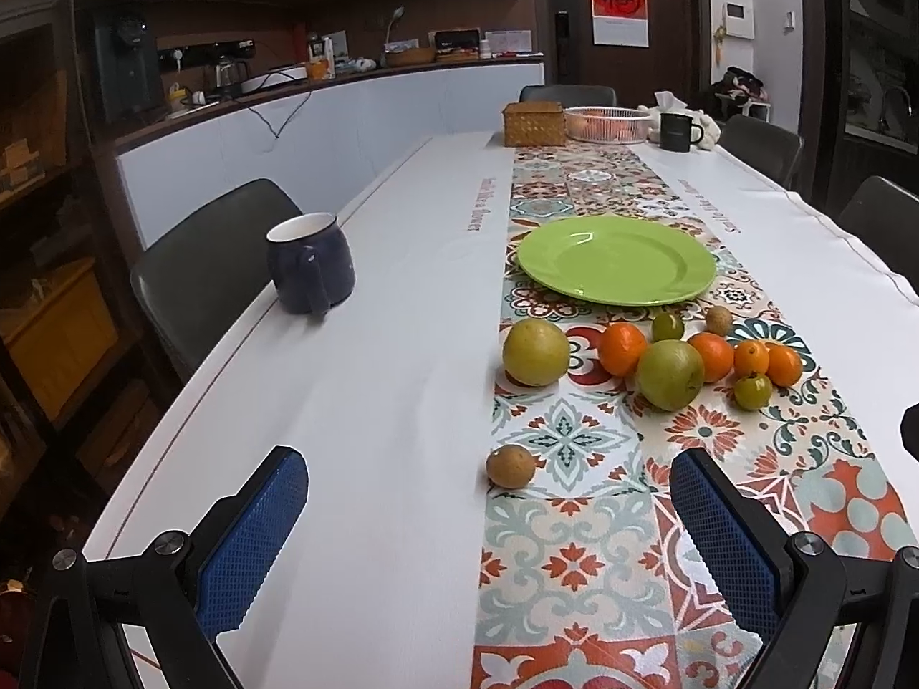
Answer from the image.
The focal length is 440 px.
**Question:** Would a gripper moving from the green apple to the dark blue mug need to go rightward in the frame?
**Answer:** no

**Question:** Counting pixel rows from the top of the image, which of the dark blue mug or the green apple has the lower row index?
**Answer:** the dark blue mug

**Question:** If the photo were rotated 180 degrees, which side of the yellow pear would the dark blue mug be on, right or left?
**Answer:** right

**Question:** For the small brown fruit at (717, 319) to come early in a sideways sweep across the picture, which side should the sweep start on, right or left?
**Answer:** right

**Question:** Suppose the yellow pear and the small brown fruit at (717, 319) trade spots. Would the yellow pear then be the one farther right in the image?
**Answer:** yes

